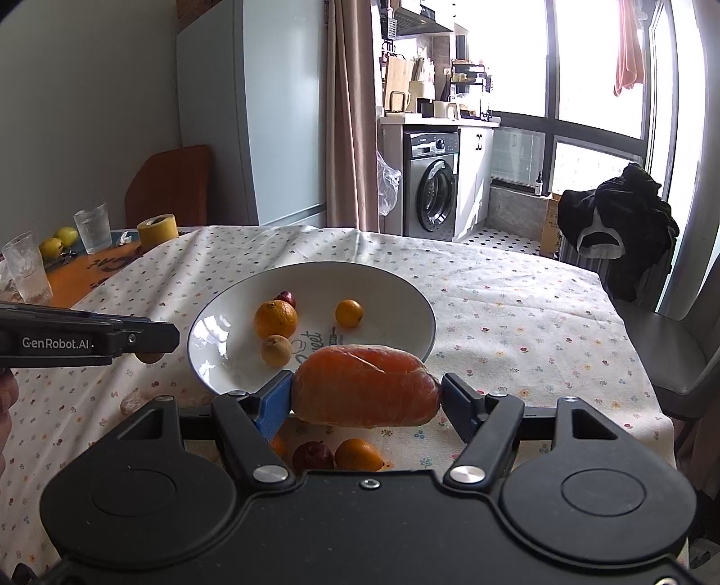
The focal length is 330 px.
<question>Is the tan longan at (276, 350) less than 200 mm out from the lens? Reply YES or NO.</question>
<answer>NO</answer>
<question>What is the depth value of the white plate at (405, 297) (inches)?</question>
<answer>12.1 in</answer>
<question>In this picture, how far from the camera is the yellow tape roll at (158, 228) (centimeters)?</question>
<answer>50.9 cm</answer>
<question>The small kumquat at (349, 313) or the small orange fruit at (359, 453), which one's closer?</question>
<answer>The small orange fruit</answer>
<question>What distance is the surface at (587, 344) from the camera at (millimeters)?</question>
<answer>284 mm</answer>
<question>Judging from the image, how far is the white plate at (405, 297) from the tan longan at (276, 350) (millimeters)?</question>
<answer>125 mm</answer>
